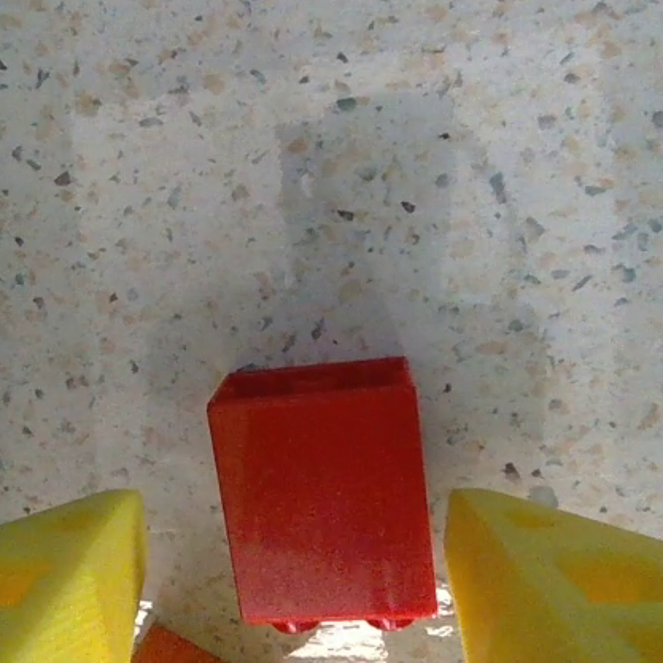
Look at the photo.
(1) How far should the jaws open to grab the red brick seen at column 323, row 490?
[A] 1.4 centimeters [B] 0.6 centimeters [C] 0.3 centimeters [D] 3.1 centimeters
Solution: D
(2) Depth reading at the red brick seen at column 323, row 490?
[A] 16.9 centimeters [B] 9.3 centimeters
Solution: B
